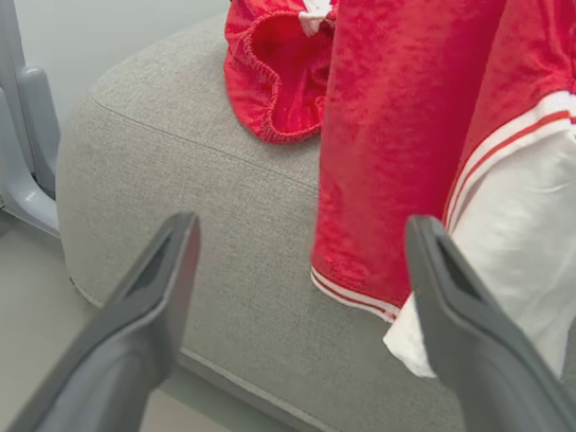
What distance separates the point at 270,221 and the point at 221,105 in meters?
0.113

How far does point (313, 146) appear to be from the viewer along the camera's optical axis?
0.398 m

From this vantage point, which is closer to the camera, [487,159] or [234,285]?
[487,159]

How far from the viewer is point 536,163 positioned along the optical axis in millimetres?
192

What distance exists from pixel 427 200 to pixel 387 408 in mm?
216

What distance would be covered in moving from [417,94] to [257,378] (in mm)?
322

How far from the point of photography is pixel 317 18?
1.267ft

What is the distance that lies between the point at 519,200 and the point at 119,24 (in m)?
0.785

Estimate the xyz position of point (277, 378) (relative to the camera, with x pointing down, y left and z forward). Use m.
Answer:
(0.146, 0.008, 0.456)

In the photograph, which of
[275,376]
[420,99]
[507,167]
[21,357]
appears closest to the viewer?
[507,167]

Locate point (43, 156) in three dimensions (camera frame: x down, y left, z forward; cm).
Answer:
(-9.0, 36.2, 76.4)

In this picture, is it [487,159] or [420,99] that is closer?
[487,159]

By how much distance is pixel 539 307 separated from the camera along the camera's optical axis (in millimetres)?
205

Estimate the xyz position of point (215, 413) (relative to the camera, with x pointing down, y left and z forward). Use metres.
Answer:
(0.232, 0.084, 0.592)

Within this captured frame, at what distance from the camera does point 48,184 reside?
30.96 inches

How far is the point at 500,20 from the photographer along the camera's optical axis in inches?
8.23

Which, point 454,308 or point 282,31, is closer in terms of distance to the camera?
point 454,308

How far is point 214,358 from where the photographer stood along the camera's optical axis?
0.491 metres

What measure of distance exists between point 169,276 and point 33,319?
67.2 centimetres

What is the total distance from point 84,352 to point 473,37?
8.23 inches

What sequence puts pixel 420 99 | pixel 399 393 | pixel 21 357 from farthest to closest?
pixel 21 357
pixel 399 393
pixel 420 99

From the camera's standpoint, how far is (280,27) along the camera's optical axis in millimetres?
393

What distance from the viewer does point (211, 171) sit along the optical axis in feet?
1.357
